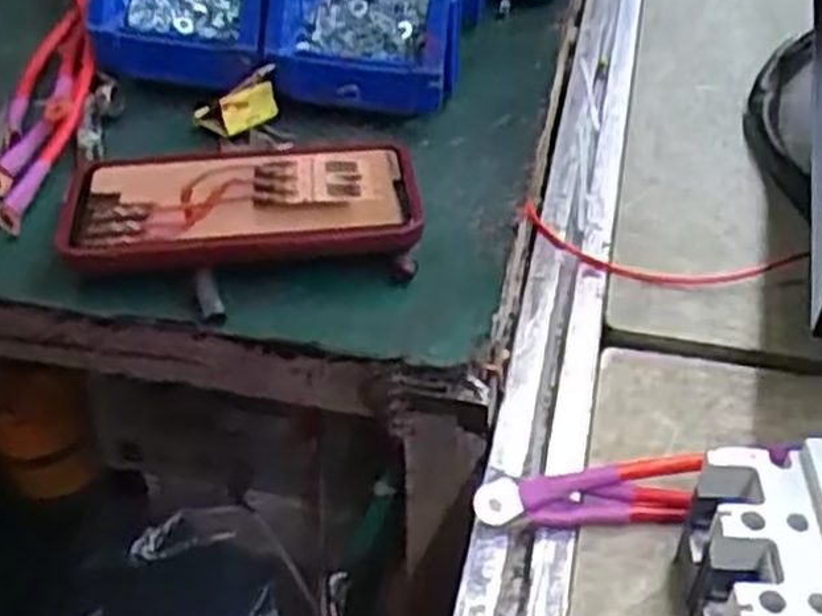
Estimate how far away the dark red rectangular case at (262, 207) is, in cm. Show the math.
Endpoints: (58, 218), (421, 202)
True size ~ 17.3 cm
Apparent size = sqrt((421 - 58)**2 + (218 - 202)**2) = 363 px
Focal length ~ 1030 px
Distance from the camera = focal length * true size / apparent size = 1030 * 17.3 / 363 = 49.1 cm
